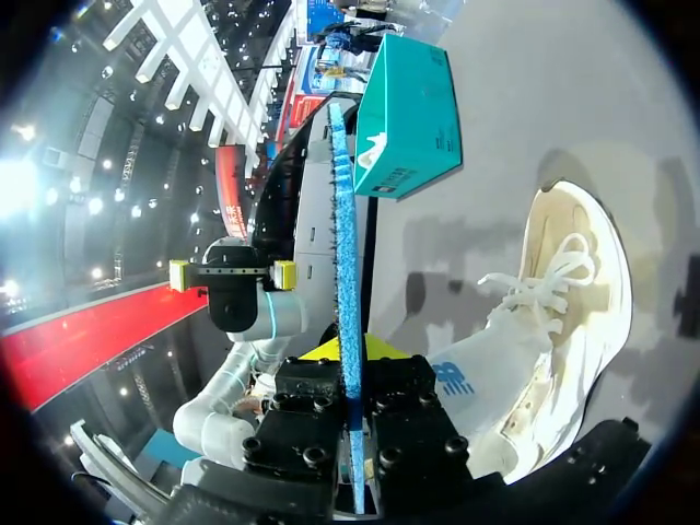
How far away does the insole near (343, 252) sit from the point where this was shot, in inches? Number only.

2.6

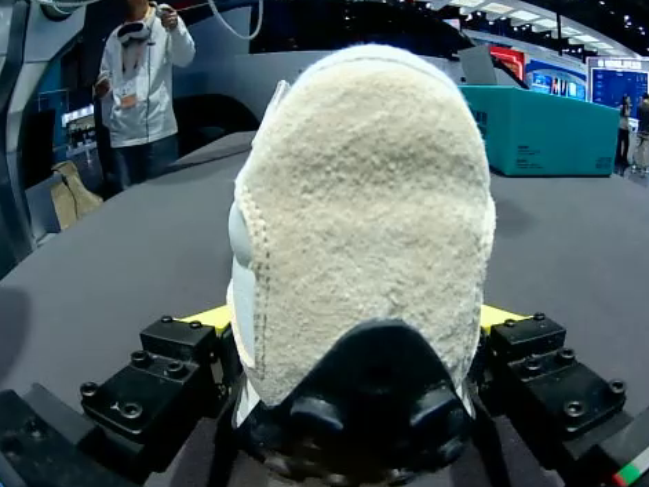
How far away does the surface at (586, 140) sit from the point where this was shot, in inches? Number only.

13.0

